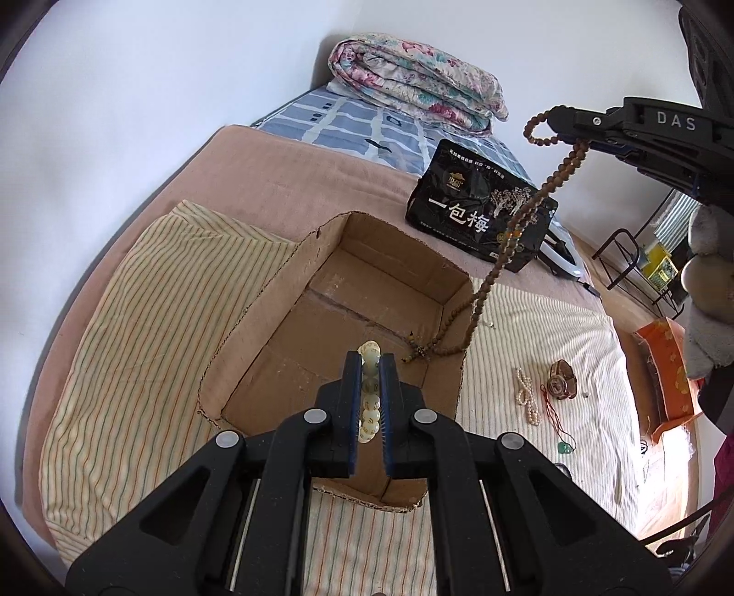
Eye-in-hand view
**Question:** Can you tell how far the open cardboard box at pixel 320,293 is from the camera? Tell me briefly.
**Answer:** About 11.8 inches from the camera.

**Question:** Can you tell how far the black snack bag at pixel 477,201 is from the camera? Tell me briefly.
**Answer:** About 16.3 inches from the camera.

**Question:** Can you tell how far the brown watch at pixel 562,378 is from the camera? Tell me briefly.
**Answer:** About 12.3 inches from the camera.

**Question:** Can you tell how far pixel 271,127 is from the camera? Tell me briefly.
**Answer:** About 22.7 inches from the camera.

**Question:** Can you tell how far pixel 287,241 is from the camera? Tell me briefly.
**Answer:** About 13.3 inches from the camera.

